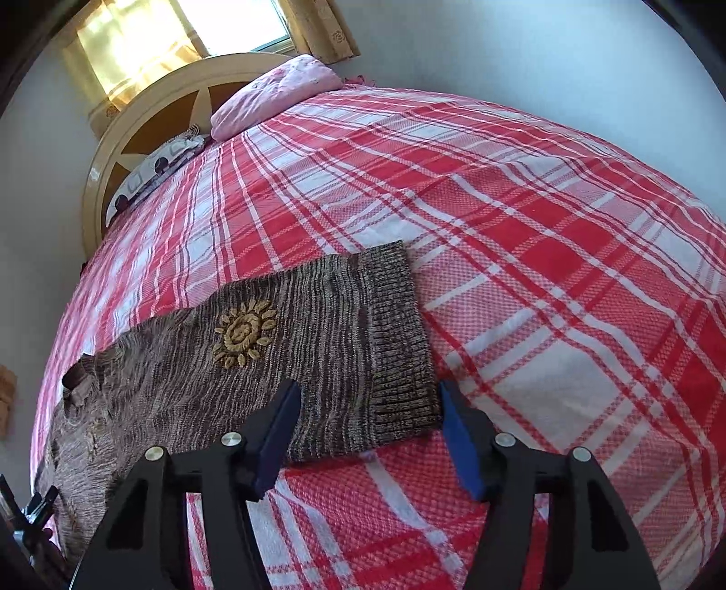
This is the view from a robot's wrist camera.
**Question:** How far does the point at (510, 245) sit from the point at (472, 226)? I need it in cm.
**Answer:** 3.3cm

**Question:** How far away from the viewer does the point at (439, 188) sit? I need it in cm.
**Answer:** 21.6cm

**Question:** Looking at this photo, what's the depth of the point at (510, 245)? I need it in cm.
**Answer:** 15.4cm

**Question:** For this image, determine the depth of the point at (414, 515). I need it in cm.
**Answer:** 8.3cm

